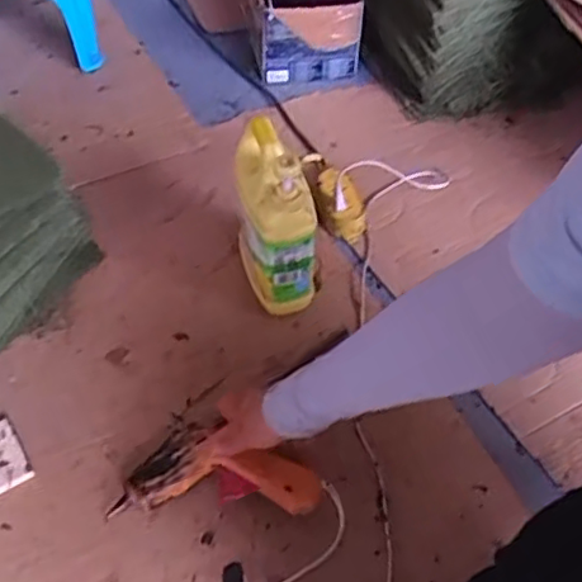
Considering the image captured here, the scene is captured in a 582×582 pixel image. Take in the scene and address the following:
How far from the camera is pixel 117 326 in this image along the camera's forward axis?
2.942ft

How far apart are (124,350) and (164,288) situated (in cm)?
10.4

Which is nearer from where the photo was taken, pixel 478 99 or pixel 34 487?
pixel 34 487

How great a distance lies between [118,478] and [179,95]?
702 mm

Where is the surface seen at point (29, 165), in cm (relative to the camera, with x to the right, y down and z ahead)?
(-29.7, -14.2, 80.3)

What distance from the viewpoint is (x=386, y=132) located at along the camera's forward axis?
117.1 centimetres

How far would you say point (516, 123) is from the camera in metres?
1.150

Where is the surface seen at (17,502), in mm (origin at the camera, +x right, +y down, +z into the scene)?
(-287, 222, 740)

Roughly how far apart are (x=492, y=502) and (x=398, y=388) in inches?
11.64

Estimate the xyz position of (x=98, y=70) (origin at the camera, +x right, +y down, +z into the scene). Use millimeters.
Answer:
(-349, -400, 1286)

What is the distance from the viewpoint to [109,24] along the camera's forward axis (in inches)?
52.09

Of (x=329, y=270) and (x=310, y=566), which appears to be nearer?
(x=310, y=566)

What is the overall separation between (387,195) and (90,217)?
0.432 meters

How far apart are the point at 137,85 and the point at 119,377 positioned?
0.610 metres

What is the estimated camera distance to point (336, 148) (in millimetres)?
1143

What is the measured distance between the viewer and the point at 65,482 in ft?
2.501

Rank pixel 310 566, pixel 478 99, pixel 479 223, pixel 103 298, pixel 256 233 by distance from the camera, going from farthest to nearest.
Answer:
1. pixel 478 99
2. pixel 479 223
3. pixel 103 298
4. pixel 256 233
5. pixel 310 566

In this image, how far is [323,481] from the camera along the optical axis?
0.740m

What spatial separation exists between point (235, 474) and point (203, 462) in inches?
1.58

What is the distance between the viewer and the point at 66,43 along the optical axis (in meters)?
1.339

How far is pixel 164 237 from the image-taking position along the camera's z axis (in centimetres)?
99.4

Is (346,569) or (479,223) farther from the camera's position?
(479,223)

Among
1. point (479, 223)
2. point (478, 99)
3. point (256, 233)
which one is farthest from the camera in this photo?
point (478, 99)
